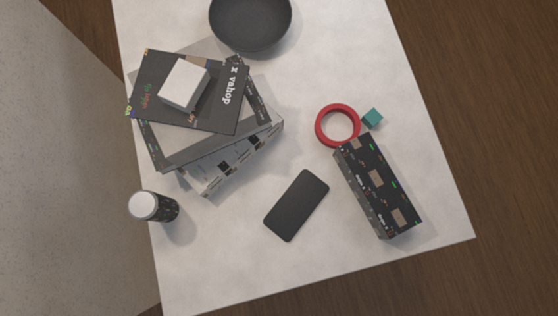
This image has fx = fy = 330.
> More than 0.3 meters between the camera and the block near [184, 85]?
yep
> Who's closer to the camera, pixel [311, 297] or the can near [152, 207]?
the can near [152, 207]
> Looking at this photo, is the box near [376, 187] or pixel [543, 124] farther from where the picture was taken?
pixel [543, 124]
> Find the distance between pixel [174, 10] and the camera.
0.811 meters
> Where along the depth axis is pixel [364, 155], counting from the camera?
0.651 meters
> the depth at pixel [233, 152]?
0.658 meters
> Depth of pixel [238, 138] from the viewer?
0.650 meters
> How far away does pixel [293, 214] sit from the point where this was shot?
0.688 meters
